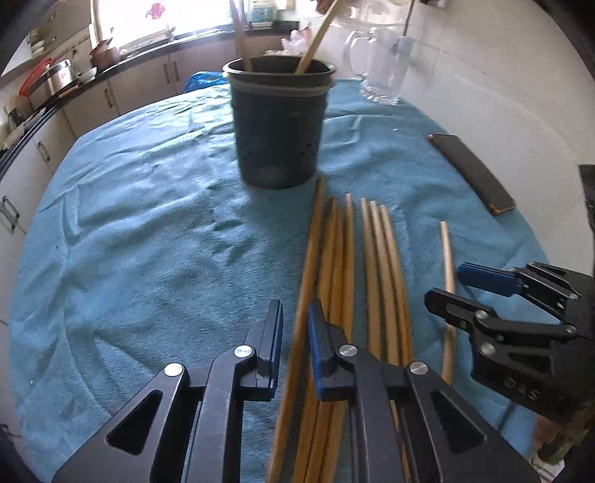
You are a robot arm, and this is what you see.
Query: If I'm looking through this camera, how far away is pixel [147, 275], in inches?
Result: 5.5in.
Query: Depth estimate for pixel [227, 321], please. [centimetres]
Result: 13.0cm.
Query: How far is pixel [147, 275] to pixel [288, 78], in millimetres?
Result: 162mm.
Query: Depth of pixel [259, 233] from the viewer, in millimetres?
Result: 166mm.
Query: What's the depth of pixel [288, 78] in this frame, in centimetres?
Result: 11.1cm.
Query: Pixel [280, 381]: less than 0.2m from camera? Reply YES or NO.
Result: YES.
